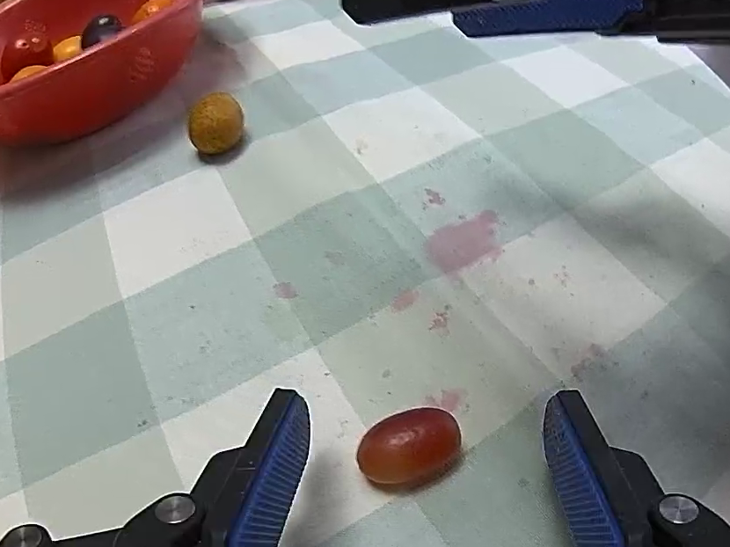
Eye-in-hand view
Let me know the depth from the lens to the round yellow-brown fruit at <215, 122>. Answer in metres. ~0.212 metres
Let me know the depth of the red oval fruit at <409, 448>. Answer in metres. ~0.129 metres
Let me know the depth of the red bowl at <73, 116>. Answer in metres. ~0.215 metres
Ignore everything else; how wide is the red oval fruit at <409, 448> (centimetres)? ~2.7 centimetres
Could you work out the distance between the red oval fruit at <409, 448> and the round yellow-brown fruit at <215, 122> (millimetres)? ~159 millimetres
